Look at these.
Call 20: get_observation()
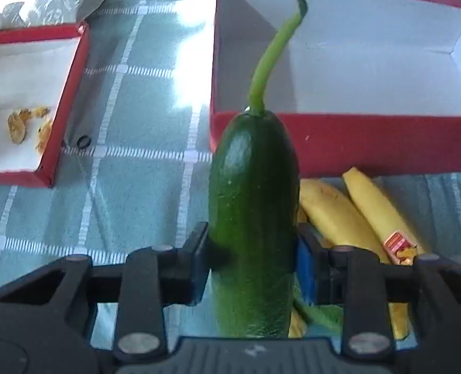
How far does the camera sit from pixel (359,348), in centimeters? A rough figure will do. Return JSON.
{"answer_cm": 6}
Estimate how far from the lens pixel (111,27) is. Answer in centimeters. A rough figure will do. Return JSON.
{"answer_cm": 45}
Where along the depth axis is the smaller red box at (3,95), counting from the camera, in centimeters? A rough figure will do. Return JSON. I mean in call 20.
{"answer_cm": 39}
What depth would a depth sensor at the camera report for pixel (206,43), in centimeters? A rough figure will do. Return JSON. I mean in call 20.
{"answer_cm": 43}
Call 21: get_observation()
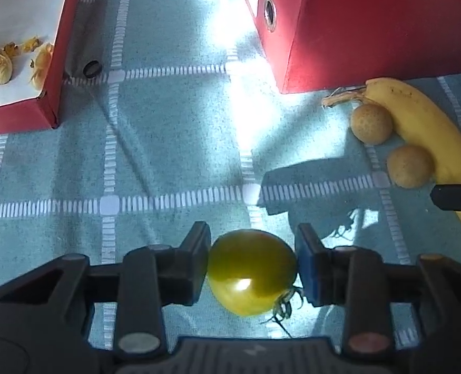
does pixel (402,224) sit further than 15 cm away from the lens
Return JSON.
{"answer": true}
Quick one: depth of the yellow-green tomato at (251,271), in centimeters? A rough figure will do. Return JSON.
{"answer_cm": 13}
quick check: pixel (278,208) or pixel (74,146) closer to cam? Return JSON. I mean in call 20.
{"answer": "pixel (278,208)"}
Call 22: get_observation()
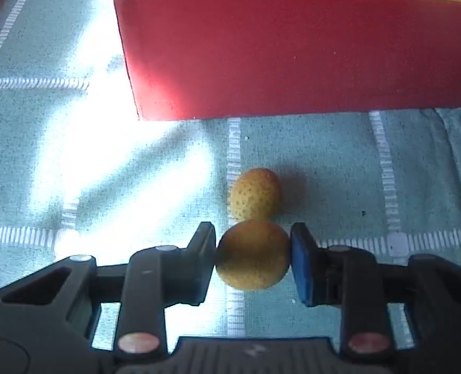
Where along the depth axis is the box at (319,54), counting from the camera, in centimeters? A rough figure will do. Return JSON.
{"answer_cm": 19}
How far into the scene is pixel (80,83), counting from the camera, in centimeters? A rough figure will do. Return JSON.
{"answer_cm": 24}
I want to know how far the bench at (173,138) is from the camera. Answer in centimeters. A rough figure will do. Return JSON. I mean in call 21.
{"answer_cm": 26}
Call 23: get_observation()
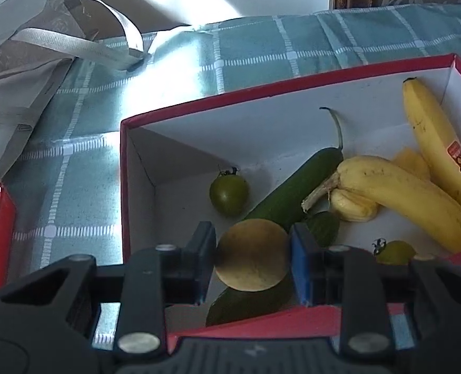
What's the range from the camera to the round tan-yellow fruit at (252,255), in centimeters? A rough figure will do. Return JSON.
{"answer_cm": 14}
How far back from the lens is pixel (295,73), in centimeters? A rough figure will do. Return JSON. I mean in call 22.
{"answer_cm": 20}
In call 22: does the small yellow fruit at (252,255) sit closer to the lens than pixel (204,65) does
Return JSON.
{"answer": true}
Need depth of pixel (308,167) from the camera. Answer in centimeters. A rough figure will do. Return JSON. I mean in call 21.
{"answer_cm": 26}
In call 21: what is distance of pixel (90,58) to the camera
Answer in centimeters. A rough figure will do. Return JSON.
{"answer_cm": 29}
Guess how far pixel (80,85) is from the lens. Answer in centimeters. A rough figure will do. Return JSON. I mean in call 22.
{"answer_cm": 24}
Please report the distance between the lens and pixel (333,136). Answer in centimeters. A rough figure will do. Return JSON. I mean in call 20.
{"answer_cm": 29}
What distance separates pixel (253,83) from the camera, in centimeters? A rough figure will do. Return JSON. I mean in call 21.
{"answer_cm": 28}
